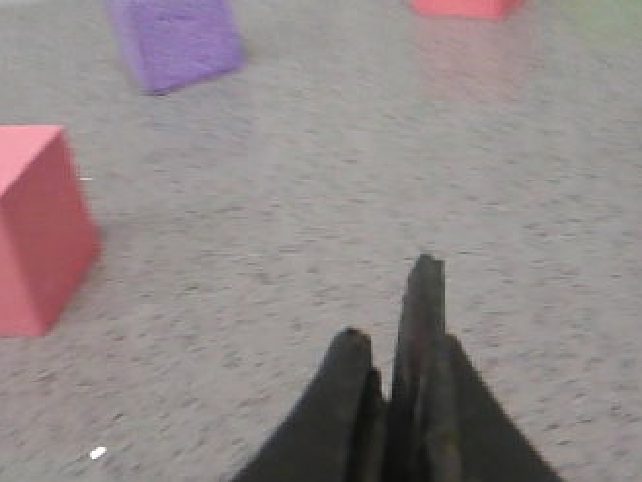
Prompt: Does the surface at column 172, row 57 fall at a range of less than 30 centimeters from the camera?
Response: No

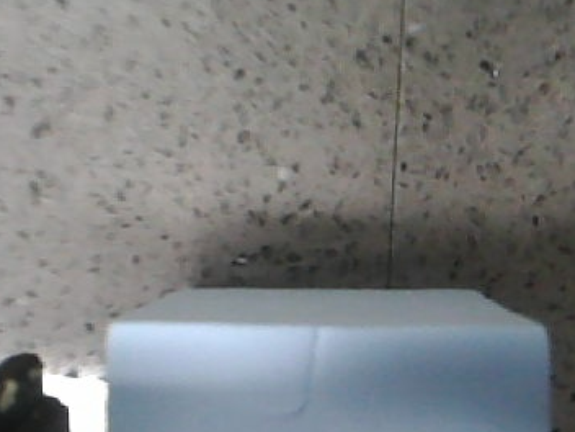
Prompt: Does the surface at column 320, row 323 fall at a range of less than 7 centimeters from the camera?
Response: No

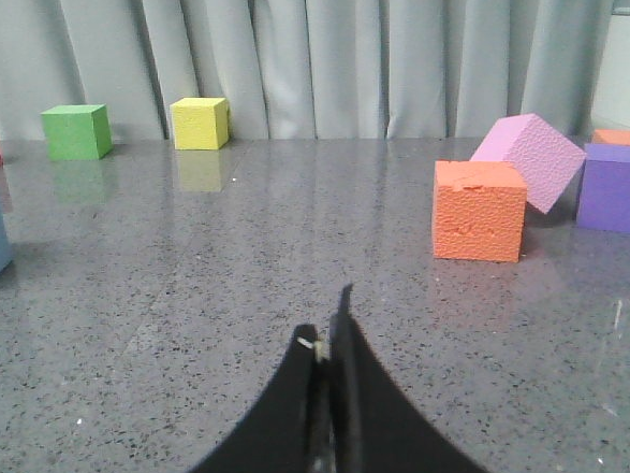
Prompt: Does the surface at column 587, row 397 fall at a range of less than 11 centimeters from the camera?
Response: No

